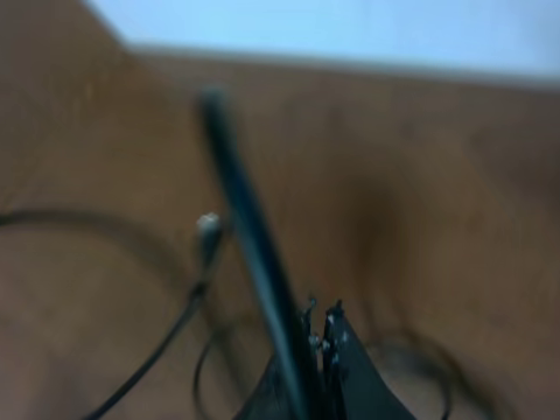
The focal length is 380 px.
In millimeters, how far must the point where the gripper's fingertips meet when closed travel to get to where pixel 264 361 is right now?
372

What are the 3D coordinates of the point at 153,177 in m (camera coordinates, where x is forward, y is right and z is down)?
(0.657, -0.212, -0.054)

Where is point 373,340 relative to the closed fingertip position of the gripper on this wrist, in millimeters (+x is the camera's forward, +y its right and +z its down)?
(304, 94, 105)

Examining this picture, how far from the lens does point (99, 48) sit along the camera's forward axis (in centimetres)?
87.7

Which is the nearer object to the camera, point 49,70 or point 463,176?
point 463,176

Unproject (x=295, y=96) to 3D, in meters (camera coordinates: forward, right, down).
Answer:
(0.608, 0.027, -0.183)

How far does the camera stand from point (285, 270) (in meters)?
0.478

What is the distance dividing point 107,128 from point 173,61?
19.0 centimetres

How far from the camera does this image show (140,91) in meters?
0.791

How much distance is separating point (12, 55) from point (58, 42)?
9.1cm

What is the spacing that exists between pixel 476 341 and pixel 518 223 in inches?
5.31

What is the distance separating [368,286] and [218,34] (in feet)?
1.715

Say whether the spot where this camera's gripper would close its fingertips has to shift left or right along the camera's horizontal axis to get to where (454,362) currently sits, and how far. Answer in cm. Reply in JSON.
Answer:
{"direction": "right", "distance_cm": 16.4}

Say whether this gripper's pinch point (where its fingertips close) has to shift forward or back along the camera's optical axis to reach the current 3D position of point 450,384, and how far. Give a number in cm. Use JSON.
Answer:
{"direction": "forward", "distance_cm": 25.7}

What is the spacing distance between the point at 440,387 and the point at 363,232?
18.6 centimetres

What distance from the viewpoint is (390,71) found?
21.74 inches

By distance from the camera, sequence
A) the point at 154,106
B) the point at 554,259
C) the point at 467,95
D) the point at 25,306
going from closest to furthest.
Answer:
the point at 554,259
the point at 467,95
the point at 25,306
the point at 154,106

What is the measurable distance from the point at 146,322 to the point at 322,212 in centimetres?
28.3

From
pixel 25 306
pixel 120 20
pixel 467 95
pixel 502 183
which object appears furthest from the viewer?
pixel 120 20

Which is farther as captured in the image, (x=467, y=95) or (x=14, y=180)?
(x=14, y=180)

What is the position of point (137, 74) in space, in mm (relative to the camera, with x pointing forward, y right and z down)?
(825, -302, -289)

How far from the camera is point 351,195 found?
0.487 m

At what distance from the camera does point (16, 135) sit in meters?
0.818

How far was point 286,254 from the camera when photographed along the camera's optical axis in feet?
1.600

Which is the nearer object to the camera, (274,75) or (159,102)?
(274,75)

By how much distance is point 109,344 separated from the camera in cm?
53.9

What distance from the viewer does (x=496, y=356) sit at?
0.345 metres
